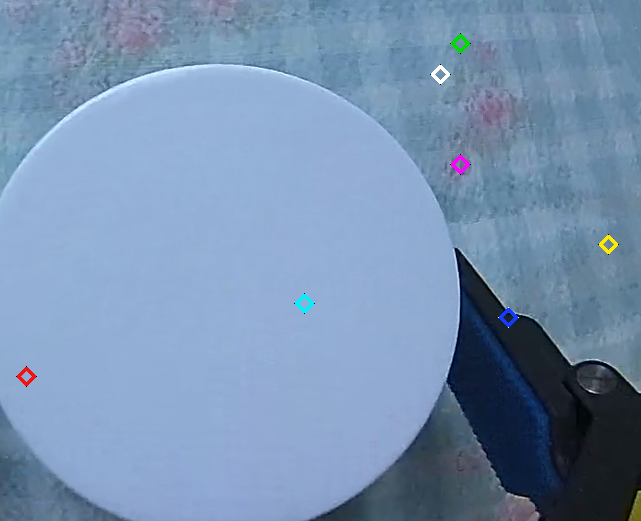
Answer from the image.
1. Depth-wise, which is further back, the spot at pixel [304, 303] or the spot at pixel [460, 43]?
the spot at pixel [460, 43]
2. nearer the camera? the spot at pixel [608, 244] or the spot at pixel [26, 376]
the spot at pixel [26, 376]
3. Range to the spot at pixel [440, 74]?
146mm
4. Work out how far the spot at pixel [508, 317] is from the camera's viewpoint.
98mm
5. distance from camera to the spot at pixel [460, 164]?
145mm
